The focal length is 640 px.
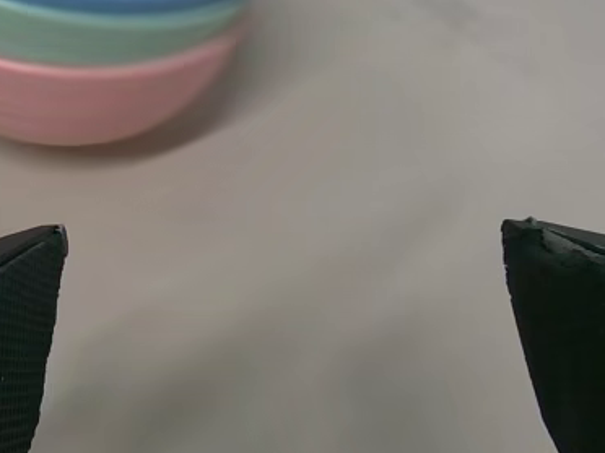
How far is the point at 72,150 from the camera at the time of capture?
0.227 metres

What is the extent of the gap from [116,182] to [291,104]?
8.9cm

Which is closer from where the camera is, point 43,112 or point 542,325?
point 542,325

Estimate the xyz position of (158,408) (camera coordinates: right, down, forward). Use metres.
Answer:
(-0.039, 0.049, 0.174)

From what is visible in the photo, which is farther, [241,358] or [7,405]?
[241,358]

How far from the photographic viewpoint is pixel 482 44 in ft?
1.150

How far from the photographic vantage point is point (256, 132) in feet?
0.856

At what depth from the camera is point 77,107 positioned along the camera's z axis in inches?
7.43

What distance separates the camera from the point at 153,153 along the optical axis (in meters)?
0.239

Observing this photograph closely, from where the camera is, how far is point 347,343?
20.5 cm

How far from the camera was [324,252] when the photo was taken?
0.229m

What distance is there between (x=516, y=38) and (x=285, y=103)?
0.163 metres

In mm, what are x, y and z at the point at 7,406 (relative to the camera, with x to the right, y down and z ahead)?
(-36, 22, 75)

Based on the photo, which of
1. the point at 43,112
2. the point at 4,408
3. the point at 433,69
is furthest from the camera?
the point at 433,69

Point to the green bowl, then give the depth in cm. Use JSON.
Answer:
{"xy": [41, 20], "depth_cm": 16.1}

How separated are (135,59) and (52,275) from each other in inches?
4.26

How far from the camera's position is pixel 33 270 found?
0.084 meters

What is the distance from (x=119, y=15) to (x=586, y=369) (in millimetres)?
143
